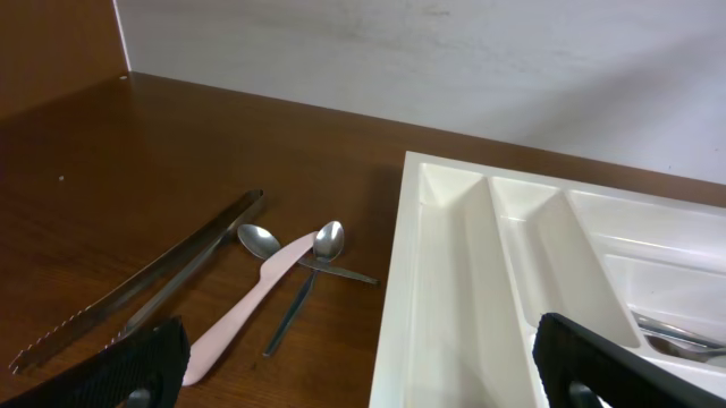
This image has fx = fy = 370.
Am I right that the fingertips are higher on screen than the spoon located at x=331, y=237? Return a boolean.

False.

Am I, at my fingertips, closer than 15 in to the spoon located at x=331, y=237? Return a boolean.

True

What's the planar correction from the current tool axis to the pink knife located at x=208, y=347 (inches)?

In the gripper's frame, pointing the fingers straight at the pink knife located at x=208, y=347 calls for a shift of 4.2 in left and 4.9 in down.

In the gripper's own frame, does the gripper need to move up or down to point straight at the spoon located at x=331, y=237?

In gripper coordinates, pointing straight at the spoon located at x=331, y=237 requires the gripper to move down.

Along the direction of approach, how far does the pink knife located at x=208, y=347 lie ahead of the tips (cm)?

Roughly 11.1 cm.

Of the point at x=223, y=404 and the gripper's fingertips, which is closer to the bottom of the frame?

The point at x=223, y=404 is nearer the bottom of the frame than the gripper's fingertips.

